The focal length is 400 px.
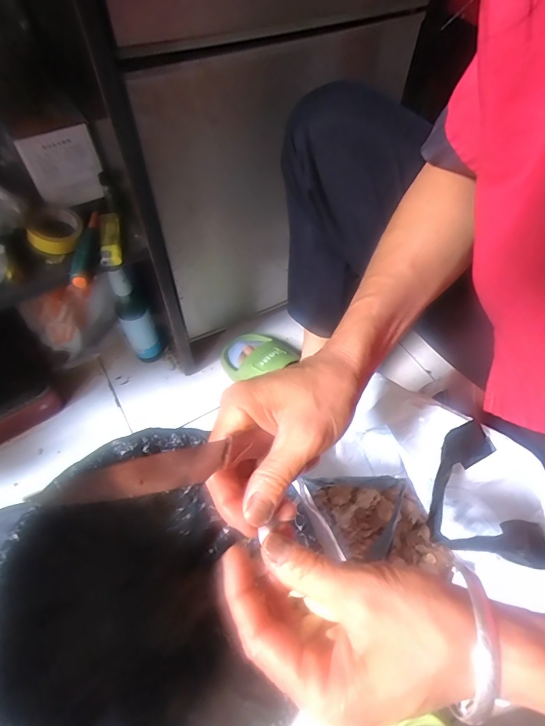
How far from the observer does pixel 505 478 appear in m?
0.367

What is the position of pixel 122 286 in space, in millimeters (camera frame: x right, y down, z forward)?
(-211, -108, 560)

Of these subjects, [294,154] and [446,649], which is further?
[294,154]

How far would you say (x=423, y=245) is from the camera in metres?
0.292

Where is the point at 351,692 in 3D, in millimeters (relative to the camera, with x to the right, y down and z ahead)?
(34, 143, 173)

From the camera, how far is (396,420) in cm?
39.0

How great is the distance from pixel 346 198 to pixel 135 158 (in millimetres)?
215

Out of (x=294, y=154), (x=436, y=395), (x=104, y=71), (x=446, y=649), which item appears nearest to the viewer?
(x=446, y=649)

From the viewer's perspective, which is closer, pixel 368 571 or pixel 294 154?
pixel 368 571

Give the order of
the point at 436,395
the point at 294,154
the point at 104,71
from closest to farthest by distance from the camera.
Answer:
the point at 104,71
the point at 294,154
the point at 436,395

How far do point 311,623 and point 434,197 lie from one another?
11.68 inches

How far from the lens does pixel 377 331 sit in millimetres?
268

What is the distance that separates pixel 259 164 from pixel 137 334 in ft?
1.043

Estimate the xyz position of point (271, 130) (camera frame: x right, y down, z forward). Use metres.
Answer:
(-0.002, -0.295, 0.504)

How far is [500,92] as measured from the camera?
0.212 metres

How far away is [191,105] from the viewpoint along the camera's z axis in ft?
1.333

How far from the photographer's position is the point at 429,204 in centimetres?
30.1

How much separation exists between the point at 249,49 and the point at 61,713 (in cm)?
59.3

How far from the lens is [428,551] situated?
0.521m

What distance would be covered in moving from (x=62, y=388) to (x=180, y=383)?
19.8 centimetres

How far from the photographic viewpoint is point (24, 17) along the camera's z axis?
1.389 ft

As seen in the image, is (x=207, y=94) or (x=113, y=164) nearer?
(x=207, y=94)

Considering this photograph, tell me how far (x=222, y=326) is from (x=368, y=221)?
14.95 inches
